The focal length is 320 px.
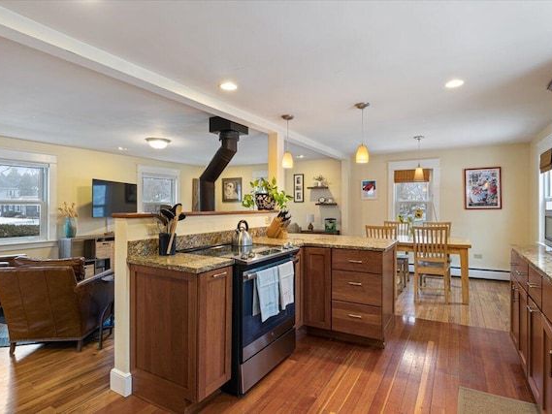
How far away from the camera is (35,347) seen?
9.40 feet

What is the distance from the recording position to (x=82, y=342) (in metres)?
2.85

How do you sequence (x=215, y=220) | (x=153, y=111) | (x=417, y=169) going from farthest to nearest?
(x=417, y=169), (x=153, y=111), (x=215, y=220)

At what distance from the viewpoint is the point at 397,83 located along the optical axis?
265cm

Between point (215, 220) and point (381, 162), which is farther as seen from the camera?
point (381, 162)

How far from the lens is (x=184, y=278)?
1881mm

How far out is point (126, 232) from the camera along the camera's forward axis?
2.15 meters

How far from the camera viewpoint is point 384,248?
268 cm

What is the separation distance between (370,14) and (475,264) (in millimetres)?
5115

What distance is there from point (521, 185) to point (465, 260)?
2.19 m

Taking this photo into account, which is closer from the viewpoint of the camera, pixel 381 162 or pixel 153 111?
pixel 153 111

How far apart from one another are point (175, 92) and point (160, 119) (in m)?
1.26

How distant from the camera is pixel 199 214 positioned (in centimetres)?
268

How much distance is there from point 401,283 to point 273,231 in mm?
2520

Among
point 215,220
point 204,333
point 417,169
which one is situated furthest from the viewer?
point 417,169

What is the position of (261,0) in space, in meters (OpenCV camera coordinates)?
(-0.07, -1.05, 1.60)

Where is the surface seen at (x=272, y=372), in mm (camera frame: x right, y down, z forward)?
(-28, 1258, 2394)

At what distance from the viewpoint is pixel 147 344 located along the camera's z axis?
2.08 meters

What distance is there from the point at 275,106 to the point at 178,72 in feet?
3.53

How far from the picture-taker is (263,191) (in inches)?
144

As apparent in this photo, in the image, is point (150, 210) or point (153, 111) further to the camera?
point (150, 210)

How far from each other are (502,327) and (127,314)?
352 cm

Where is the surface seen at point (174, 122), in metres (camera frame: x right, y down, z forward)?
(-1.25, -1.04, 3.90)
